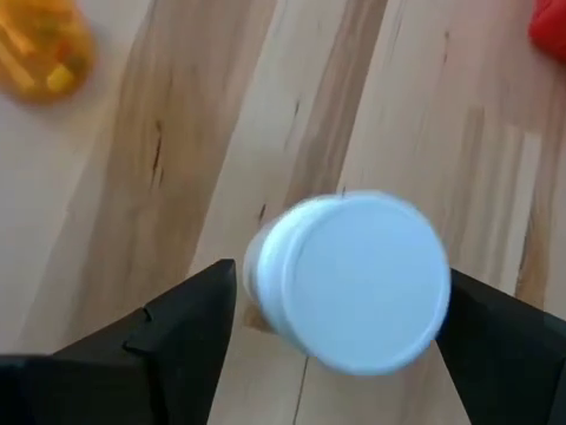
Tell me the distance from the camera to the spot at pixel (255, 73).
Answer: 14.7 cm
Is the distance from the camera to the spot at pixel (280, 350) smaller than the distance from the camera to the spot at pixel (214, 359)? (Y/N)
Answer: N
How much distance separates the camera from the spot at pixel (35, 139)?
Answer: 13.1 cm
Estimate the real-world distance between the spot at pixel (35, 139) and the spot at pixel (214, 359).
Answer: 9.9 cm
